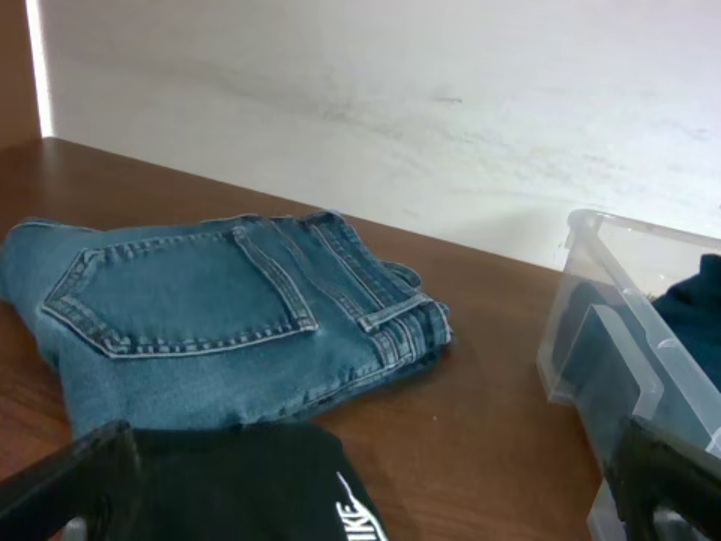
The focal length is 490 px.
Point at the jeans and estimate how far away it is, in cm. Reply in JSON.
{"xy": [217, 323], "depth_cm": 31.0}
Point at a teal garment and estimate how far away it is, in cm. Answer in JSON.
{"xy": [706, 317], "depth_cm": 32.5}
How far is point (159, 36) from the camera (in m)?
0.591
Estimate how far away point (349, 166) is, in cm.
61.9
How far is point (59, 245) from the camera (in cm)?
34.2
